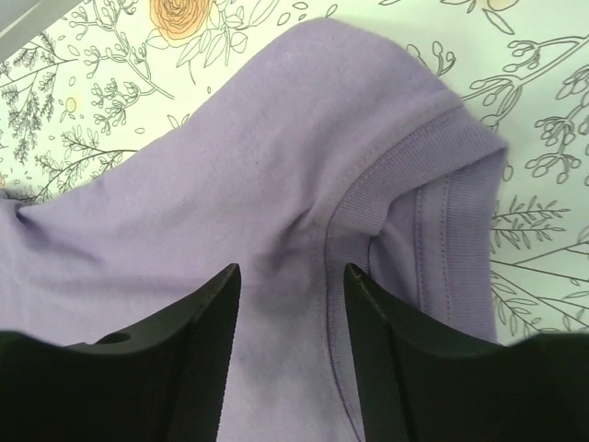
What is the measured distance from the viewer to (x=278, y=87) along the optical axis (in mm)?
145

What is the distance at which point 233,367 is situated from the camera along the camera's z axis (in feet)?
0.59

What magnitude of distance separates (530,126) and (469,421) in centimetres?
11.0

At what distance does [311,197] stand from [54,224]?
169 millimetres

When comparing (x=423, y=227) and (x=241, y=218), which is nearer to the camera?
(x=423, y=227)

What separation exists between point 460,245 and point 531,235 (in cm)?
2.4

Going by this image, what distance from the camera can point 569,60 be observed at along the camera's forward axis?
11.6cm

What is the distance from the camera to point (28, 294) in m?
0.24

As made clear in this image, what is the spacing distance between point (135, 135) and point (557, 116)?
7.56 inches

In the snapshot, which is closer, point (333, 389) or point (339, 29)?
point (339, 29)

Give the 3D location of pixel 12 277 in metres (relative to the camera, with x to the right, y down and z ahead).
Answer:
(-0.189, 0.035, 0.238)

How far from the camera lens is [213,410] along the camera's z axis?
0.338 ft

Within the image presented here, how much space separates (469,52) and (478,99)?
0.67 inches

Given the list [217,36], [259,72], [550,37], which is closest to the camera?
[550,37]

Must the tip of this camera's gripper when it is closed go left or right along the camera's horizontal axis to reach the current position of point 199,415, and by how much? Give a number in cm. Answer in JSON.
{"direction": "left", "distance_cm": 2.2}

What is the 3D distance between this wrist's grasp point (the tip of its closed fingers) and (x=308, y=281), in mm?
13

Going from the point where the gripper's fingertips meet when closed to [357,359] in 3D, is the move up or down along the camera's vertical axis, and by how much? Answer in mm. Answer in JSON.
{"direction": "down", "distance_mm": 25}

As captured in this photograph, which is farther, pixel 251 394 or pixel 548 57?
pixel 251 394

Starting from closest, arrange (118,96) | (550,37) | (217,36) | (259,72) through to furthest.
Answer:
(550,37) → (259,72) → (217,36) → (118,96)

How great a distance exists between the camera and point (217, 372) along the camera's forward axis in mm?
107

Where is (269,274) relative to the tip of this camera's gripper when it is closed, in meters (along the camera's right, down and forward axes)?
(-0.010, 0.004, 0.016)

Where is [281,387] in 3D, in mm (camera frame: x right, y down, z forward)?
(-7, 77, 172)

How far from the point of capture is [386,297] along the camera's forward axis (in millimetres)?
104

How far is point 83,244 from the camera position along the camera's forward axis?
213 millimetres

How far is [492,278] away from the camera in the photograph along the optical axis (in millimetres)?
133

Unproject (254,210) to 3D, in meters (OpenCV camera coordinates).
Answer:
(-0.018, -0.007, 0.160)

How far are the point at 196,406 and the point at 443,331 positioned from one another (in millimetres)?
60
